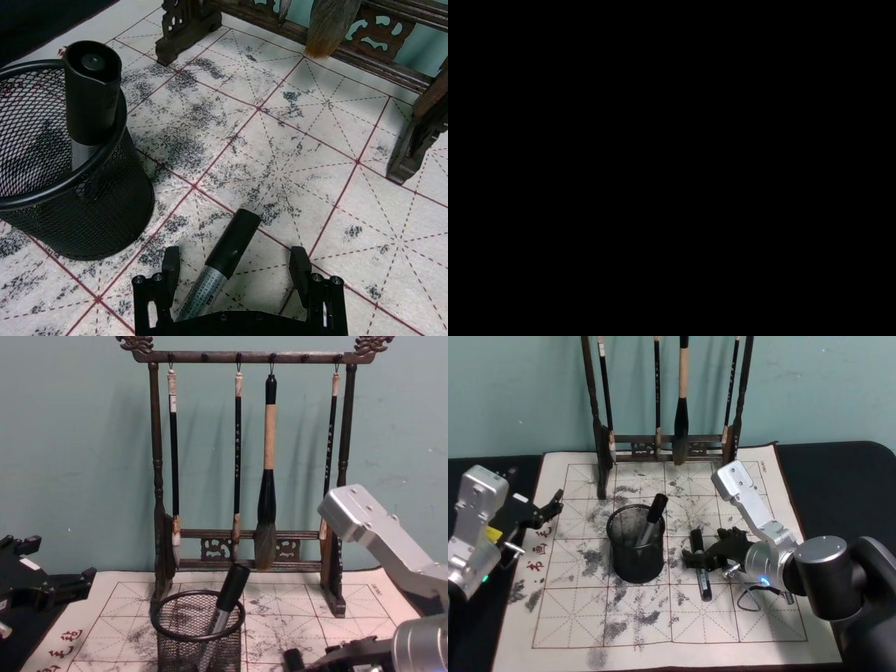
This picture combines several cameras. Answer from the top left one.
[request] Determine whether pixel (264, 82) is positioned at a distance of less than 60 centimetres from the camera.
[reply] Yes
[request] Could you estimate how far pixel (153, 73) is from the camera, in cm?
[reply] 29.0 centimetres
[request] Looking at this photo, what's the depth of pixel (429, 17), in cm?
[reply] 17.7 centimetres
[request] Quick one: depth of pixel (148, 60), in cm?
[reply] 30.1 centimetres
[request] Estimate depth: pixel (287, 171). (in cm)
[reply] 22.8 centimetres
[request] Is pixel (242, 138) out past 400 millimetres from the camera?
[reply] No
